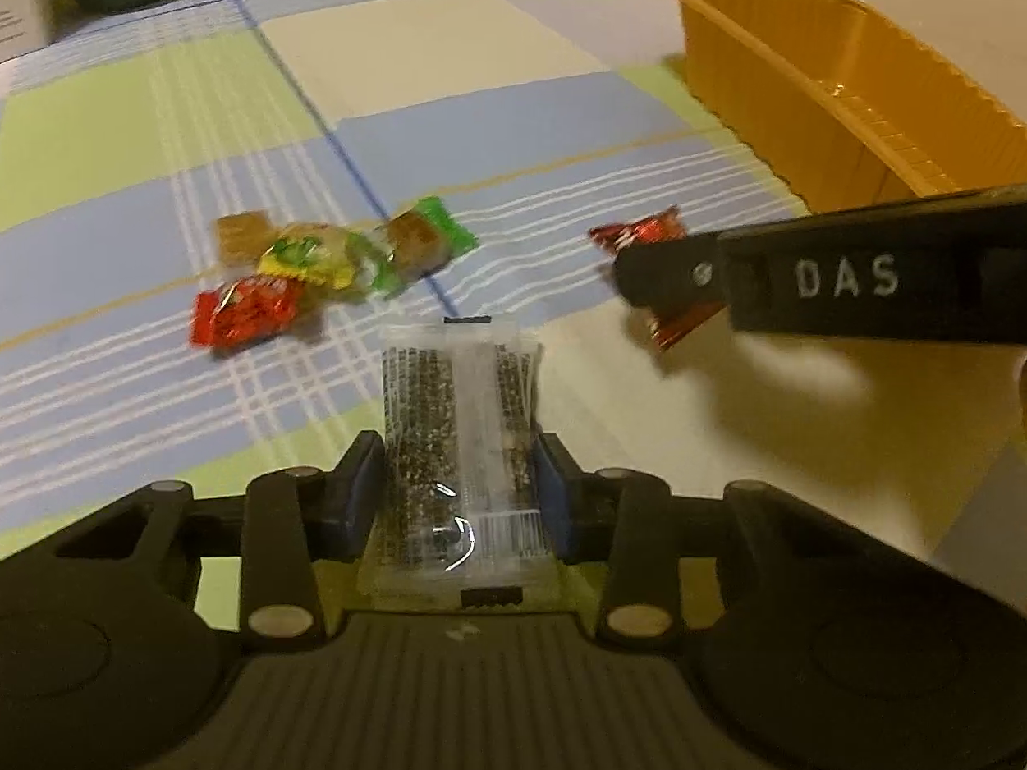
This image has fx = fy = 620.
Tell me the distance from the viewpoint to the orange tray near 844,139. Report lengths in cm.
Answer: Approx. 21.2 centimetres
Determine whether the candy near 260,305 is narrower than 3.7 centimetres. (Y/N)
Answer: Y
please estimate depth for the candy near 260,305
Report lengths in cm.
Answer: Approx. 18.6 centimetres
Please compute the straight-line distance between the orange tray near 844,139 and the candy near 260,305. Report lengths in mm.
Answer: Approx. 232 millimetres
